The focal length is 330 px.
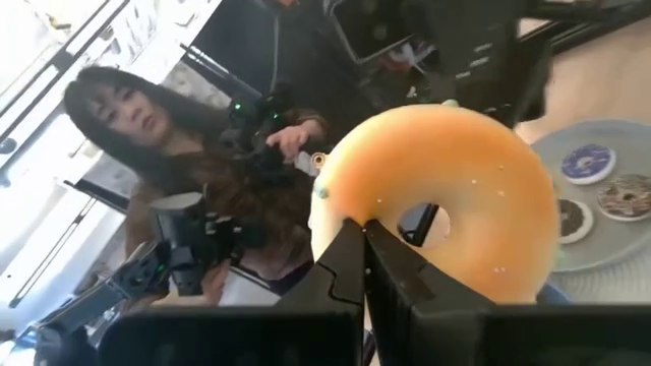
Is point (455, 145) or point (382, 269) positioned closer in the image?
point (382, 269)

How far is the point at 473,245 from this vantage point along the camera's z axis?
117 mm

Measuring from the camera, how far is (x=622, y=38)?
45.9 cm

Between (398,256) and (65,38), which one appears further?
(65,38)

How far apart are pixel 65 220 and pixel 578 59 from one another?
345.6 centimetres

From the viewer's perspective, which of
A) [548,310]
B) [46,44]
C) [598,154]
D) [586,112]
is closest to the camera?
[548,310]

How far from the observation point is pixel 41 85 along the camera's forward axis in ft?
8.179

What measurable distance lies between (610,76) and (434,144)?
49.5 centimetres

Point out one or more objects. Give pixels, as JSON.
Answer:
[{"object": "person", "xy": [220, 174]}]

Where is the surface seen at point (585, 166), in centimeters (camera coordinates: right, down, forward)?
(30.4, -1.9, 38.1)

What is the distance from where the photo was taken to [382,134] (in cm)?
11.0

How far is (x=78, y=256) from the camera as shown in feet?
9.221

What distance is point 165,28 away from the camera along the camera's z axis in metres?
2.848

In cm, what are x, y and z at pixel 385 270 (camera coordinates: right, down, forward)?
(1.3, 1.9, 7.1)

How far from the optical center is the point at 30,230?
2.680 m

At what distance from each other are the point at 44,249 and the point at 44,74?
141.4 cm

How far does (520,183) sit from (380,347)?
0.234 ft

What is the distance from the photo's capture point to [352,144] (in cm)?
11.3
